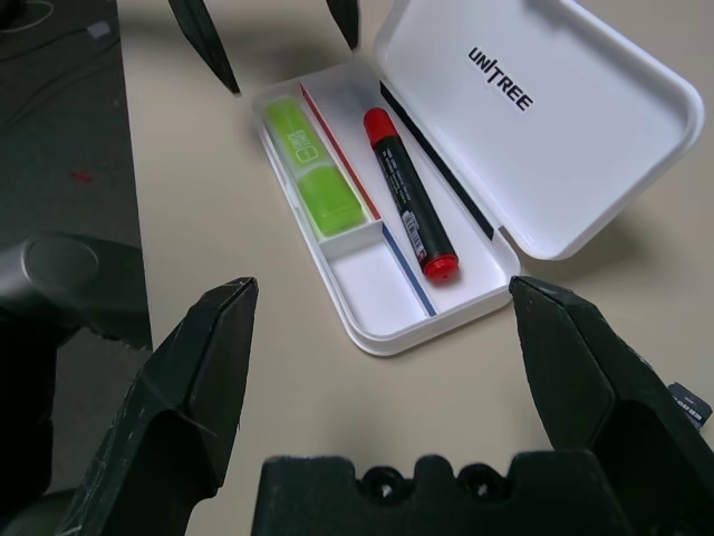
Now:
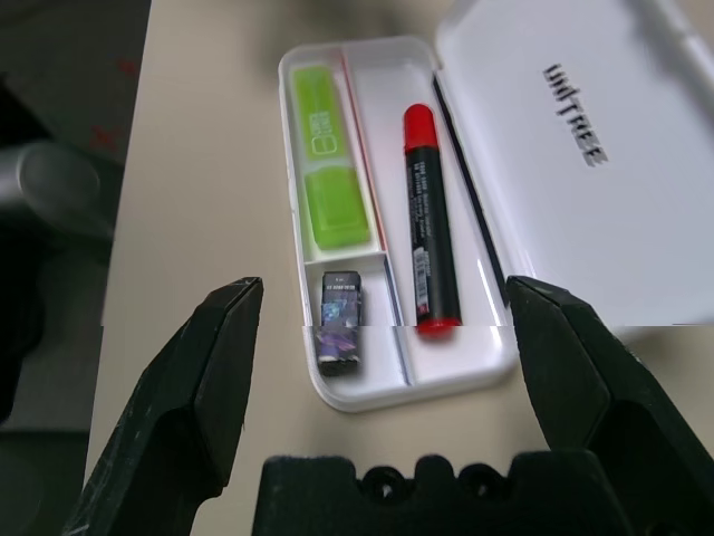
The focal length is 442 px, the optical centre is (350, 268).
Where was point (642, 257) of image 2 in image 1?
[579, 159]
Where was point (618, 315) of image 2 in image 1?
[576, 207]
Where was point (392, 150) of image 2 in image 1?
[362, 146]
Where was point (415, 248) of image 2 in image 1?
[402, 213]
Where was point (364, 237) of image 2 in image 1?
[359, 214]
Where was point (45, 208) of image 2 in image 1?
[54, 287]
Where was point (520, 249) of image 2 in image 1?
[488, 191]
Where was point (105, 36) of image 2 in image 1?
[56, 149]
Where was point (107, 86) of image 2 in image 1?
[67, 194]
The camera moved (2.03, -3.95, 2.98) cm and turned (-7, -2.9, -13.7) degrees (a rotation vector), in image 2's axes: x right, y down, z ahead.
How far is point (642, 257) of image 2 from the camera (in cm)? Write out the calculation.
In image 1: (579, 159)
Lens distortion: small
With the camera's turn undone = (579, 159) rotated by (7, 2.9, 13.7) degrees = (643, 161)
Shift in y = 161 - 257 = -96 px
Pixels from centre = 161 - 268 = -107 px
Depth = (focal length · move down - pixels from centre · move ahead) / shift = (442 · (-3.95) - (-107) · 2.98) / (-96) = (-1745.9 - (-318.86)) / (-96) = -1427.04 / (-96) = 14.9 cm
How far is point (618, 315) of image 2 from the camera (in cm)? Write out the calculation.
In image 1: (576, 207)
Lens distortion: small
With the camera's turn undone = (576, 207) rotated by (7, 2.9, 13.7) degrees = (624, 210)
Shift in y = 210 - 315 = -105 px
Pixels from centre = 210 - 268 = -58 px
Depth = (focal length · move down - pixels from centre · move ahead) / shift = (442 · (-3.95) - (-58) · 2.98) / (-105) = (-1745.9 - (-172.84)) / (-105) = -1573.06 / (-105) = 15.0 cm
